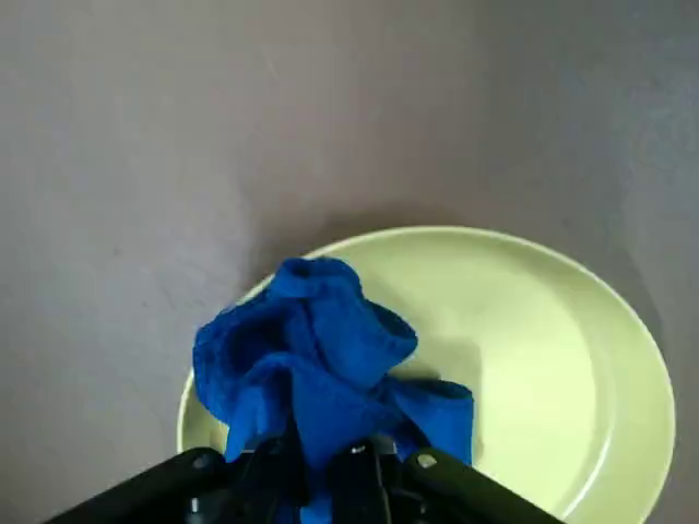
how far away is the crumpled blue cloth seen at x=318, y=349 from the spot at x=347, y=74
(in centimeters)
Around 8.7 centimeters.
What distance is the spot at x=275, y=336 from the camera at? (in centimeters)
Around 12.6 centimeters.
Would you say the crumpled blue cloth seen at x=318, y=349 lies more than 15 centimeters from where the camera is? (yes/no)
No.
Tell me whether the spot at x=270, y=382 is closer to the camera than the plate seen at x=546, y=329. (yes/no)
Yes.
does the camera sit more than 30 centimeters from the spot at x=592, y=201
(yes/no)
No.
